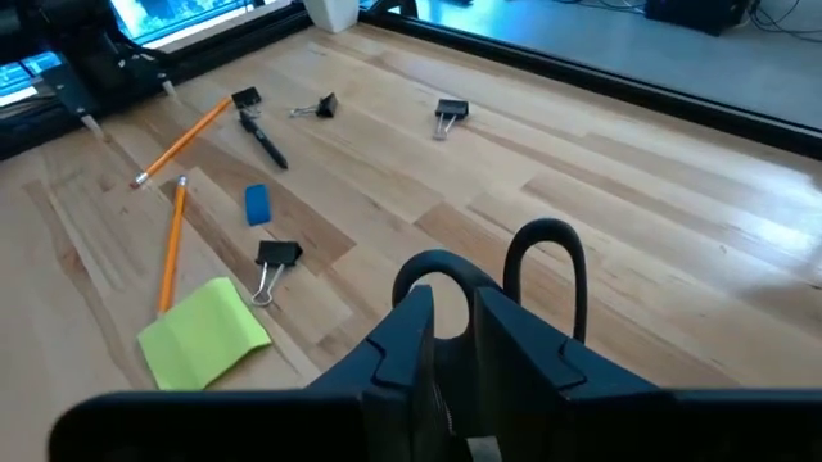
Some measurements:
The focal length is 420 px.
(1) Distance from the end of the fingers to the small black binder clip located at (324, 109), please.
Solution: Something like 0.433 m.
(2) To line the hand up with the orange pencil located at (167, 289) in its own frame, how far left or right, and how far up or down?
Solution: It's 0.214 m to the left and 0.105 m down in the gripper's frame.
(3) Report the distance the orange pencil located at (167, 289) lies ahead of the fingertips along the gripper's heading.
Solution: 0.200 m or so.
